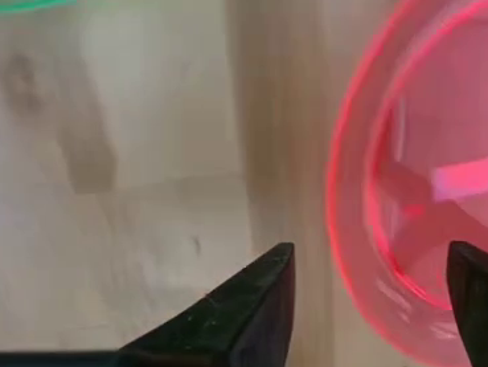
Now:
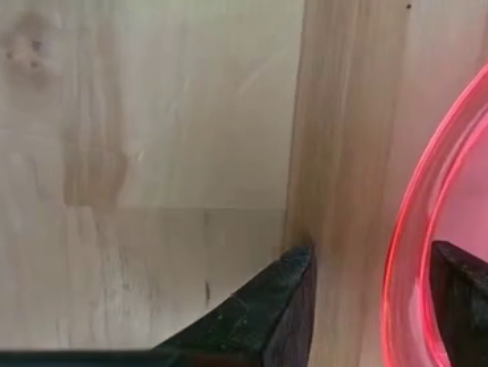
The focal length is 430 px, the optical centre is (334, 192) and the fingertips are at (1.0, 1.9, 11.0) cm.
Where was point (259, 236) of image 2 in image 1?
[225, 194]
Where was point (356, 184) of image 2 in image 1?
[298, 141]
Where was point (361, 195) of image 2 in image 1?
[305, 148]
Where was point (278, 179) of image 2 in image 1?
[230, 148]
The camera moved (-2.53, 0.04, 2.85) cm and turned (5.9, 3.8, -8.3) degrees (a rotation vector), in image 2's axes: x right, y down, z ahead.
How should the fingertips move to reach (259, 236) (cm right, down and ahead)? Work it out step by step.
Match in image 1: (225, 194)
Lens distortion: small
With the camera's turn undone = (225, 194) rotated by (-5.9, -3.8, 8.3) degrees = (191, 221)
Disparity in x = 191 − 259 = -68 px
Pixels from centre = 191 − 334 = -143 px
Depth = (focal length × move right − pixels from centre × move ahead) / disparity = (430 × (-2.53) − (-143) × 2.85) / (-68) = (-1087.9 − (-407.55)) / (-68) = -680.35 / (-68) = 10.0 cm
Right of the camera = (x − centre x) × depth / focal length = (259 − 334) × 10.0 / 430 = -1.7 cm
Down from the camera = (y − centre y) × depth / focal length = (236 − 192) × 10.0 / 430 = 1.0 cm
From the fingertips = (right, down, depth) − fingertips = (-1.7, 1.0, 10.0) − (1.0, 1.9, 11.0) = (-2.7, -0.9, -1.0) cm
If I closed now, would that point be between the fingertips? maybe
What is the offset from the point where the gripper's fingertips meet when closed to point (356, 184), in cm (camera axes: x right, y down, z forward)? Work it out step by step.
Match in image 1: (298, 141)
Lens distortion: small
With the camera's turn undone = (298, 141) rotated by (-5.9, -3.8, 8.3) degrees = (274, 178)
Disparity in x = 274 − 356 = -82 px
Pixels from centre = 274 − 334 = -60 px
Depth = (focal length × move right − pixels from centre × move ahead) / disparity = (430 × (-2.53) − (-60) × 2.85) / (-82) = (-1087.9 − (-171)) / (-82) = -916.9 / (-82) = 11.2 cm
Right of the camera = (x − centre x) × depth / focal length = (356 − 334) × 11.2 / 430 = 0.6 cm
Down from the camera = (y − centre y) × depth / focal length = (184 − 192) × 11.2 / 430 = -0.2 cm
From the fingertips = (right, down, depth) − fingertips = (0.6, -0.2, 11.2) − (1.0, 1.9, 11.0) = (-0.4, -2.1, 0.2) cm
If I closed now, would that point be between the fingertips? no
